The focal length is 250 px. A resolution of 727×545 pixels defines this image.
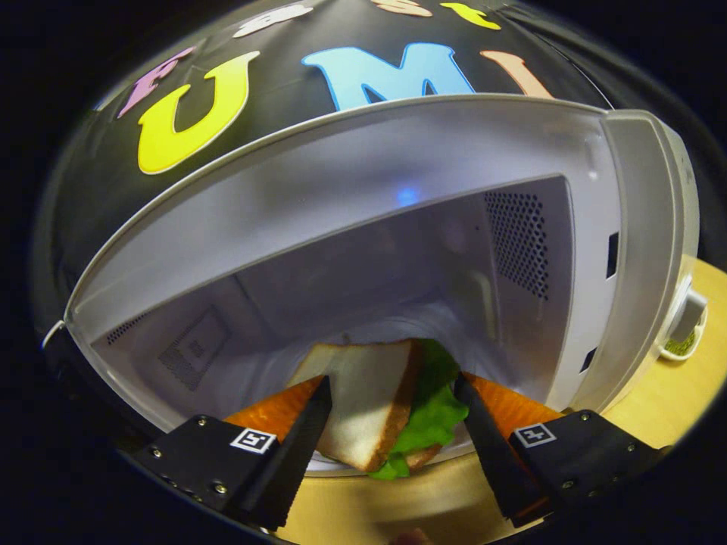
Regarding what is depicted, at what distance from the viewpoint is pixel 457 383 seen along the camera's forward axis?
0.13m

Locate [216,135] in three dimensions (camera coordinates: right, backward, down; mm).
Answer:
(-262, -296, -266)

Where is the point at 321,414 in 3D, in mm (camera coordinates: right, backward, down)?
(-26, -113, 89)

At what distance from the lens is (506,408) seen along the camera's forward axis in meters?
0.08

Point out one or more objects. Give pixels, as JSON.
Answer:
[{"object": "small dish", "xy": [681, 337]}, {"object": "chamber", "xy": [370, 280]}, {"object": "sandwich", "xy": [374, 401]}]

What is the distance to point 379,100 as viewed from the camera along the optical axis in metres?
0.33

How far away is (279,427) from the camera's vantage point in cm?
8.0

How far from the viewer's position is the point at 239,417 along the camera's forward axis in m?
0.08

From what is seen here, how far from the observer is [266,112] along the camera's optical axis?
31.8cm

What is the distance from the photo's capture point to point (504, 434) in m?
0.06

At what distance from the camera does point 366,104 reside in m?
0.33
